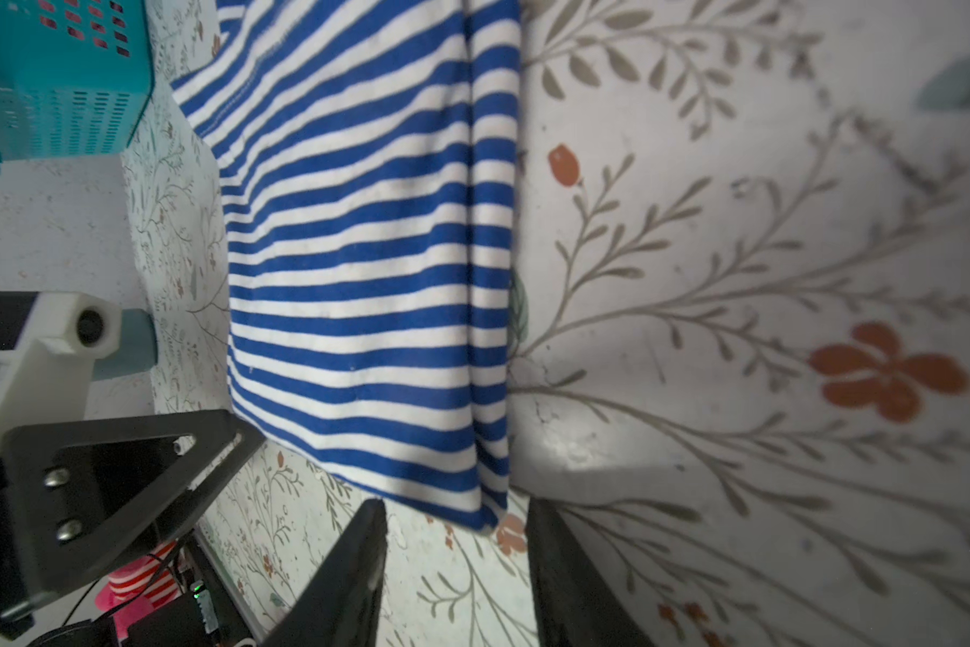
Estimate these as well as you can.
Query: To back the gripper away from the striped cloth at pixel (351, 106) along the image's horizontal axis, should it move left or right? Return JSON.
Result: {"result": "right"}
Query: In the picture, would the striped cloth at pixel (351, 106) be moved right or left to get to the teal basket at pixel (49, 61)? Return JSON.
Result: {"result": "left"}
Query: How does the teal basket at pixel (49, 61) compare with the striped cloth at pixel (351, 106) in distance from the camera? Answer closer or farther. Return JSON.
Result: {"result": "farther"}
